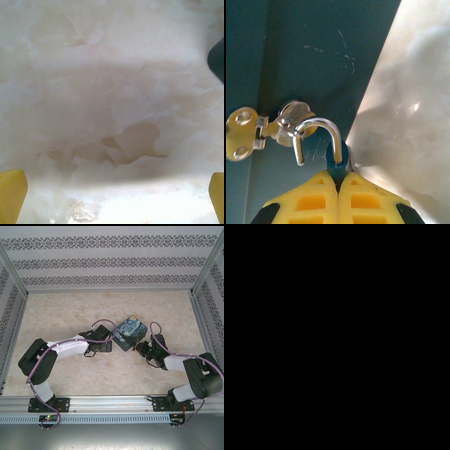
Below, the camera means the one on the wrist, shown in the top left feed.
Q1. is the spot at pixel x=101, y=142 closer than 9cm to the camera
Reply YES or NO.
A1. NO.

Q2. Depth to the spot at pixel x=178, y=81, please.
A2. 12.6cm.

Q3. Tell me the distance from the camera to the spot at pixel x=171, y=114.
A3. 12.5cm.

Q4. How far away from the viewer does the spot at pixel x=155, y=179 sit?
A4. 12.5cm.

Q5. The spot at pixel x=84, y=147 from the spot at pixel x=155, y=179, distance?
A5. 5.3cm.

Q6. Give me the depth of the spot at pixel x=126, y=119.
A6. 12.4cm.

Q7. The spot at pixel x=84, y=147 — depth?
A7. 12.3cm.

